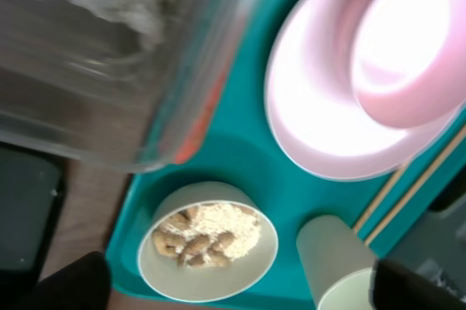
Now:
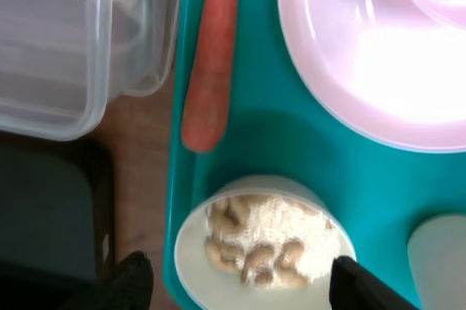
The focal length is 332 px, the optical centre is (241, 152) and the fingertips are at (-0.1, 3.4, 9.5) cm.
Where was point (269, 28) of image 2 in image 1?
[250, 73]
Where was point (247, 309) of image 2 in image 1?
[182, 285]
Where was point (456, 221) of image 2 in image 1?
[328, 219]
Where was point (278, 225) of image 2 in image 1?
[218, 220]
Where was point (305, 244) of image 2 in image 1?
[236, 234]
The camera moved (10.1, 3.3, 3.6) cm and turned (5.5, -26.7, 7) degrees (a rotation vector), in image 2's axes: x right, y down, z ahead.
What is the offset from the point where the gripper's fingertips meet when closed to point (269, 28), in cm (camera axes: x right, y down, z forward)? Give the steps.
Match in image 1: (250, 73)
Lens distortion: small
With the camera's turn undone = (250, 73) rotated by (-5.5, 26.7, -7) degrees = (408, 88)
Disparity in x = 408 - 269 = 139 px
Pixels from centre = 408 - 241 = 167 px
Depth = (focal length * move right - pixels from centre * move ahead) / disparity = (332 * 10.1 - 167 * 3.6) / 139 = (3353.2 - 601.2) / 139 = 2752 / 139 = 19.8 cm
Right of the camera = (x - centre x) * depth / focal length = (269 - 241) * 19.8 / 332 = 1.7 cm
Down from the camera = (y - centre y) * depth / focal length = (28 - 152) * 19.8 / 332 = -7.4 cm
Offset = (right, down, depth) - fingertips = (1.7, -7.4, 19.8) - (-0.1, 3.4, 9.5) = (1.8, -10.8, 10.3) cm
Between the fingers? no
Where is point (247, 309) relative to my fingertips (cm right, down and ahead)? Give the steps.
Match in image 1: (182, 285)
Lens distortion: small
With the camera's turn undone = (182, 285) rotated by (-5.5, 26.7, -7) degrees = (362, 327)
Disparity in x = 362 - 247 = 115 px
Pixels from centre = 362 - 241 = 121 px
Depth = (focal length * move right - pixels from centre * move ahead) / disparity = (332 * 10.1 - 121 * 3.6) / 115 = (3353.2 - 435.6) / 115 = 2917.6 / 115 = 25.4 cm
Right of the camera = (x - centre x) * depth / focal length = (247 - 241) * 25.4 / 332 = 0.5 cm
Down from the camera = (y - centre y) * depth / focal length = (309 - 152) * 25.4 / 332 = 12.0 cm
Offset = (right, down, depth) - fingertips = (0.5, 12.0, 25.4) - (-0.1, 3.4, 9.5) = (0.6, 8.6, 15.9) cm
Between the fingers? no
